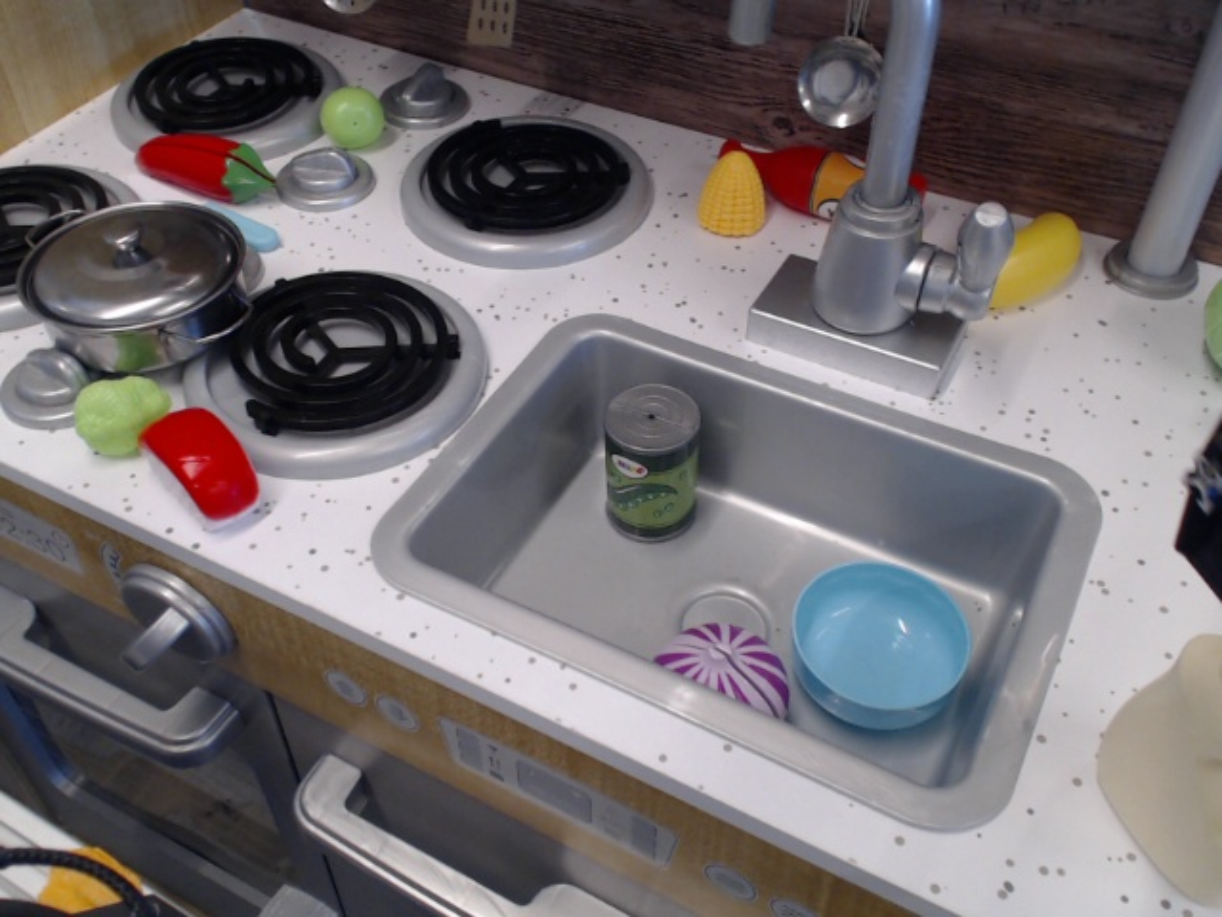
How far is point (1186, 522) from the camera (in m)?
0.280
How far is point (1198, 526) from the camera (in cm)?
28.2
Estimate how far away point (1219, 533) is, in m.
0.277
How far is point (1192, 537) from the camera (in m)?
0.285
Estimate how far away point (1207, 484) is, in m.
0.251
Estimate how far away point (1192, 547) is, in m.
0.287
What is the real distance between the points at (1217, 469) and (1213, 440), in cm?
1.5
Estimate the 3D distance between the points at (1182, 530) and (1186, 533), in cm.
0.2
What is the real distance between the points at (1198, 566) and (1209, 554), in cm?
0.6
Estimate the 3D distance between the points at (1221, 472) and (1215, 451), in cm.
0.6
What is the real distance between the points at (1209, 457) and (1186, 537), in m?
0.041
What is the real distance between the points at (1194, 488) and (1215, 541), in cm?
3.2
